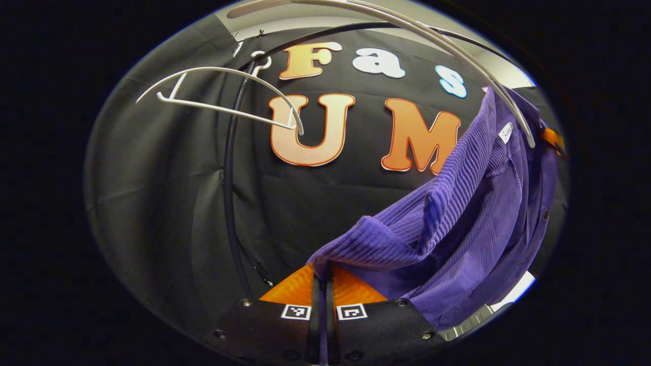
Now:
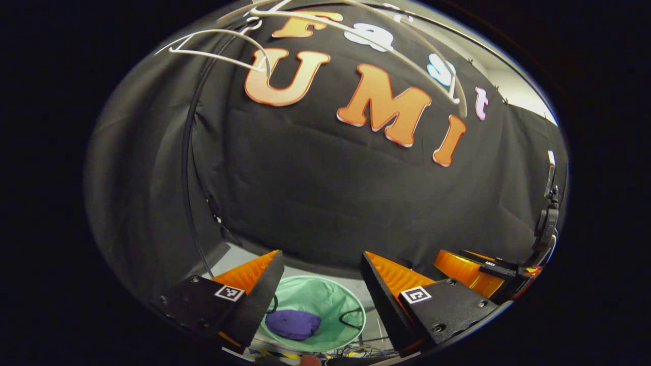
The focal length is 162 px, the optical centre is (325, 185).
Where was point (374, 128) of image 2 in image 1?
[420, 168]
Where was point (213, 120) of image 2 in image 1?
[245, 188]
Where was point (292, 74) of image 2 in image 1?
[322, 126]
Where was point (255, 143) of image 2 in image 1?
[300, 209]
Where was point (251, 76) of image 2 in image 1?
[276, 134]
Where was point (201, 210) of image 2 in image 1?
[250, 280]
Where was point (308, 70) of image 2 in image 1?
[338, 118]
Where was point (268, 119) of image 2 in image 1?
[308, 181]
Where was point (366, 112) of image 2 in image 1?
[409, 154]
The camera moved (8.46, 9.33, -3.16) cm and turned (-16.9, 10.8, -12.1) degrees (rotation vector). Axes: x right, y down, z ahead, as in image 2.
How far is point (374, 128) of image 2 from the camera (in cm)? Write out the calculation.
Match in image 1: (420, 168)
Lens distortion: too large to triangulate
Estimated depth ≈ 58.1 cm
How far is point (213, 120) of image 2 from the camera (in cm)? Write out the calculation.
Match in image 1: (245, 188)
Lens distortion: too large to triangulate
Estimated depth ≈ 57.4 cm
